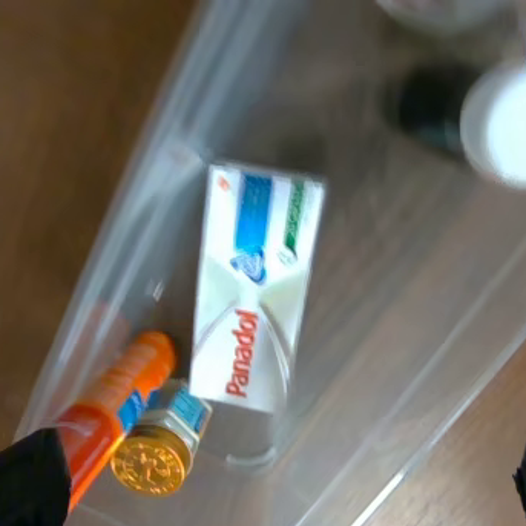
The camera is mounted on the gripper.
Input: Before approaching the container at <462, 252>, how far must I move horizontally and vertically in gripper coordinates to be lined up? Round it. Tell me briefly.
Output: Move 8 cm to the right and 3 cm down.
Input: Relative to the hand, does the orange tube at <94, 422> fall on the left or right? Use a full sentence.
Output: To reach the orange tube at <94, 422>, the hand has to go left.
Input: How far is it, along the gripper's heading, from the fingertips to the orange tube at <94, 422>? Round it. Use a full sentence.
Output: The fingertips would come level with the orange tube at <94, 422> after a forward move of 8 cm.
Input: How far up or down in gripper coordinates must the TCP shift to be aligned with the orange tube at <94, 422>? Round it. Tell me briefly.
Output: It's 7 cm down in the gripper's frame.
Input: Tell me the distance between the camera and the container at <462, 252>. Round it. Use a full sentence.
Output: The distance between the lens and the container at <462, 252> is 25 cm.
